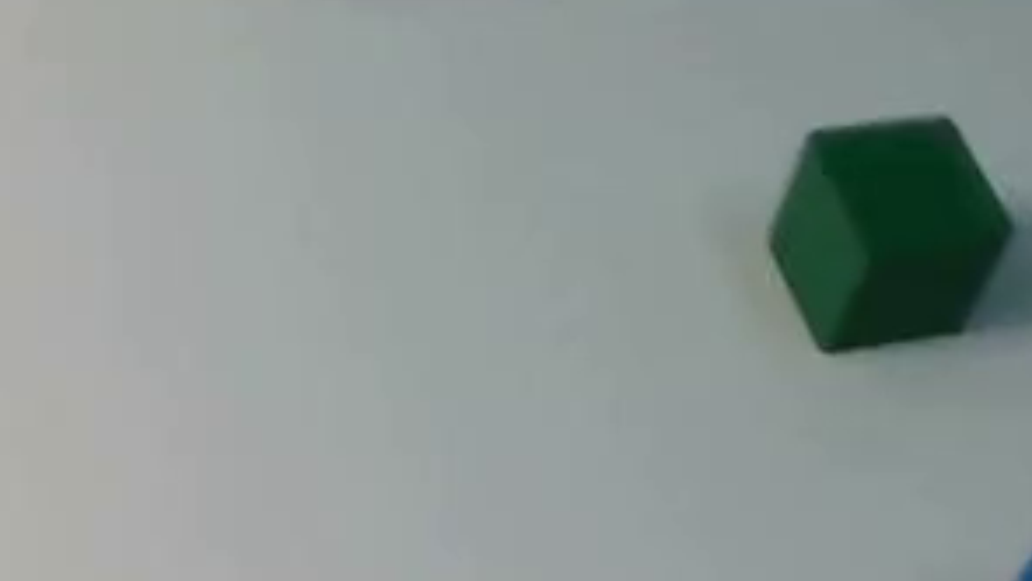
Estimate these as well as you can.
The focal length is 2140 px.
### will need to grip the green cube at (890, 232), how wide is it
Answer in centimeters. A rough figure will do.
7 centimeters

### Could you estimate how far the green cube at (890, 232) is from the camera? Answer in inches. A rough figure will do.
25 inches

